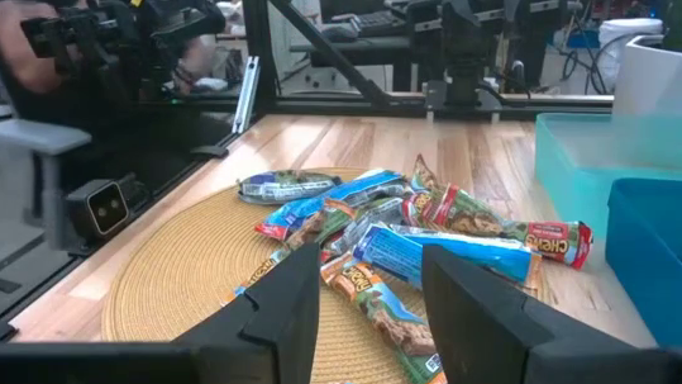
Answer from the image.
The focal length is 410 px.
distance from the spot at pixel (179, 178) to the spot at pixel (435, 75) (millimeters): 438
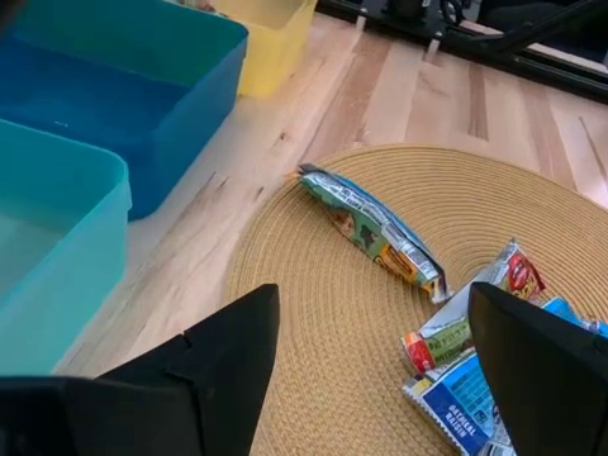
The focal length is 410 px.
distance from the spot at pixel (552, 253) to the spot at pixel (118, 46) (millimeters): 406
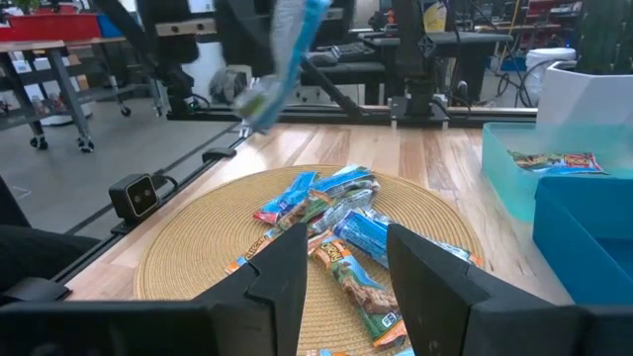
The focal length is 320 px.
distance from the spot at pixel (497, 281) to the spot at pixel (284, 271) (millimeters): 45
